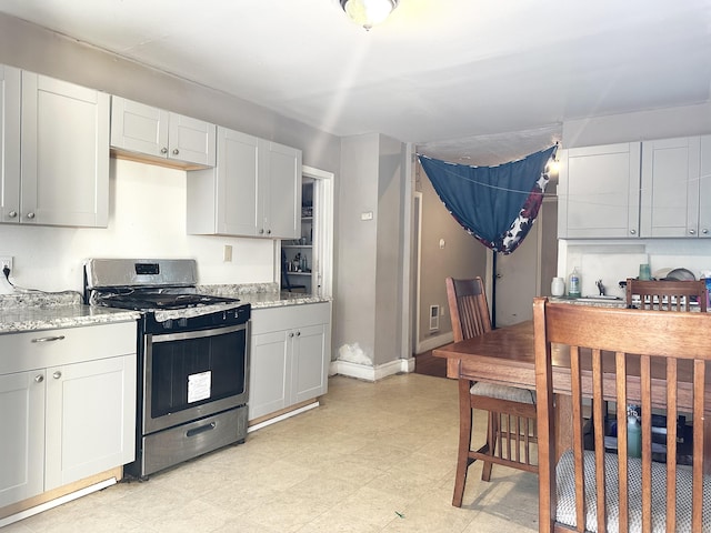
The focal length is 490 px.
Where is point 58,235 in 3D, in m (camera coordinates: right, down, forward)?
(-1.64, -0.17, 2.73)

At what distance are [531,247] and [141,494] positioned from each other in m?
6.62

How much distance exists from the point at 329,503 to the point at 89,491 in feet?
3.79

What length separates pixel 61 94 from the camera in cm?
246

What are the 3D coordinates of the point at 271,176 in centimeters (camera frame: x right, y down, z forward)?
(-63, -68, 369)

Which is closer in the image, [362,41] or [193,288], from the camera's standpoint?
[362,41]

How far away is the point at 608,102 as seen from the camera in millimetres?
3689

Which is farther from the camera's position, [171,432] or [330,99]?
[330,99]

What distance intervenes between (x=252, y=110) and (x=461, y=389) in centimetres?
274

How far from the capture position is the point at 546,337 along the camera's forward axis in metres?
1.19

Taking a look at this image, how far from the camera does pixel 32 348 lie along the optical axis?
2080 mm

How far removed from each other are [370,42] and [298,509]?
244cm

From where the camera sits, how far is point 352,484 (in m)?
2.54

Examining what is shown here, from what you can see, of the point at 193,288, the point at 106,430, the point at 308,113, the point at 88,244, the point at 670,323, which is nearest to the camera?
the point at 670,323

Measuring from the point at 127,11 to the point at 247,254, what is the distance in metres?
1.88

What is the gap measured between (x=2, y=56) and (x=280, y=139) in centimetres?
204

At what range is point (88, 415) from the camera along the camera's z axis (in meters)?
2.29

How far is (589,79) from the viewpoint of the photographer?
3232mm

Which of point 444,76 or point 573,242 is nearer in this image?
point 444,76

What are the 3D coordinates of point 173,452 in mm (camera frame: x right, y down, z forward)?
(-973, 996, 2645)

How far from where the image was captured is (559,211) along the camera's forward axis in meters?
4.10

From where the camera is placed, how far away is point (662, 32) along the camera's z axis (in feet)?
8.43

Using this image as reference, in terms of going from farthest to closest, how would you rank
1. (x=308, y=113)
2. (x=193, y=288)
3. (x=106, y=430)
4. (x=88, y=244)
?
(x=308, y=113), (x=193, y=288), (x=88, y=244), (x=106, y=430)
